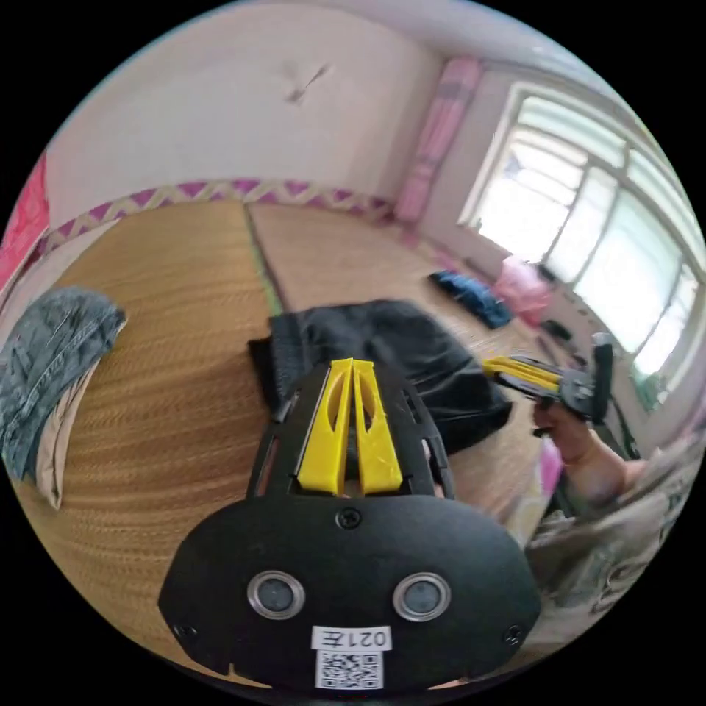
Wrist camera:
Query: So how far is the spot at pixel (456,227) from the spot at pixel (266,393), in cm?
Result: 215.4 centimeters.
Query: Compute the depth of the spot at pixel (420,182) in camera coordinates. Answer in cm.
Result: 157.0 centimeters.
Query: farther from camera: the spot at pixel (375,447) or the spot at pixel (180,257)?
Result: The spot at pixel (180,257).
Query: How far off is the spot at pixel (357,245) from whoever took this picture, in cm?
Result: 97.0 centimeters.
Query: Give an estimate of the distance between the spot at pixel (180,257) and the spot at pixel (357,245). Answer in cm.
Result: 80.3 centimeters.
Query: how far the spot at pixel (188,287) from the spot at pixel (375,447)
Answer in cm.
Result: 56.4 centimeters.
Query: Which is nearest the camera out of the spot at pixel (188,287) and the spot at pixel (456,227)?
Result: The spot at pixel (188,287).
